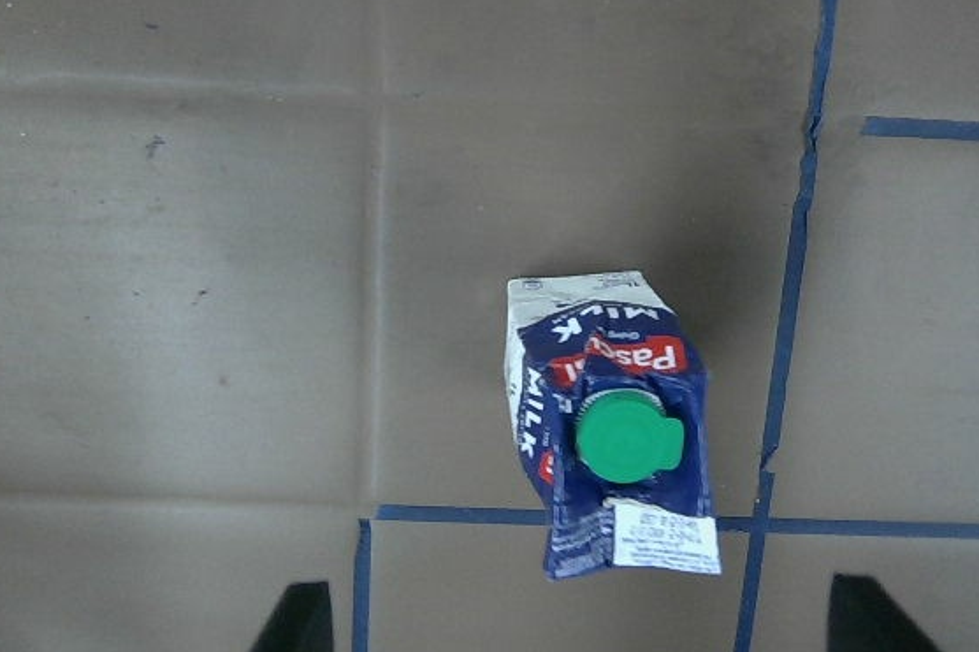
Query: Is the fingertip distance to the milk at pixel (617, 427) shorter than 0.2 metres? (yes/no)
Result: yes
